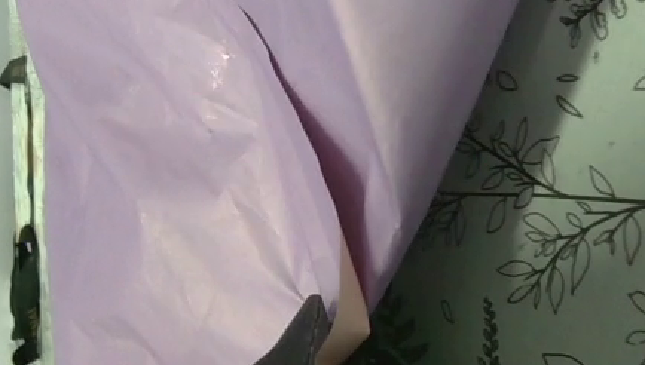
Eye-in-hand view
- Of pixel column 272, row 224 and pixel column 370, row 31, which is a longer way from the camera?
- pixel column 272, row 224
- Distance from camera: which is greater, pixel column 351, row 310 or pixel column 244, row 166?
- pixel column 244, row 166
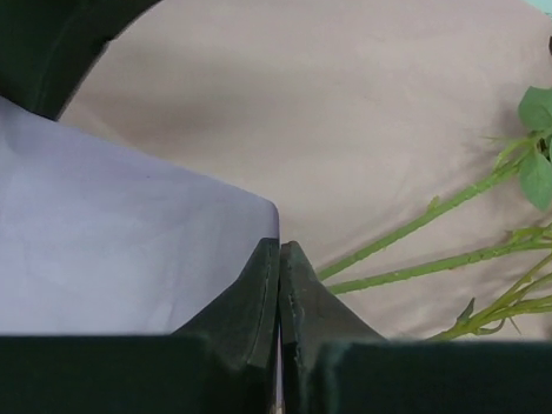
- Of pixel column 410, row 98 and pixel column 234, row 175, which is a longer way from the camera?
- pixel column 410, row 98
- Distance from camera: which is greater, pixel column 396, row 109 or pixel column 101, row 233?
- pixel column 396, row 109
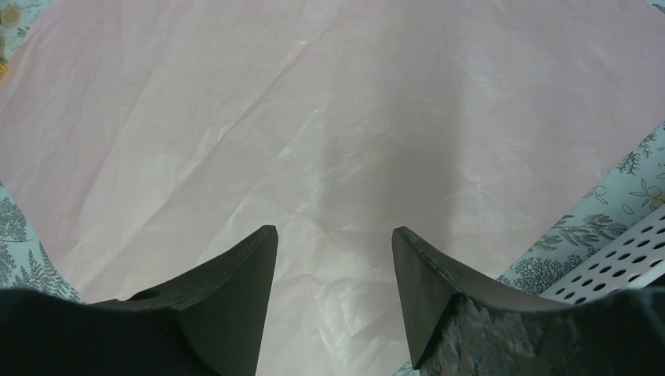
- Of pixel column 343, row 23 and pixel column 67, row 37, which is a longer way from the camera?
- pixel column 67, row 37
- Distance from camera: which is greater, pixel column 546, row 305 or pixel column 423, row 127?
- pixel column 423, row 127
